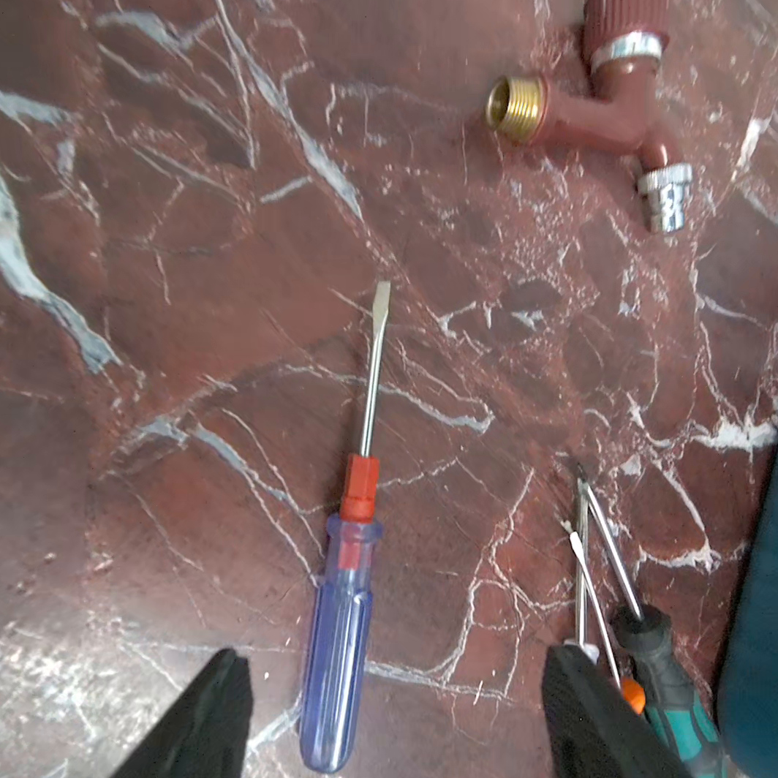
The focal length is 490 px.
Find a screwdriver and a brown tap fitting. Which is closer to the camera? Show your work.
Screwdriver: at (346, 598), depth: about 17.5 cm
Brown tap fitting: at (614, 123), depth: about 22.2 cm
Compare the depths: 17.5 < 22.2
Closer to the camera: screwdriver
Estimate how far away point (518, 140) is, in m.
0.21
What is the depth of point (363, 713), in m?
0.19
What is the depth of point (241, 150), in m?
0.18
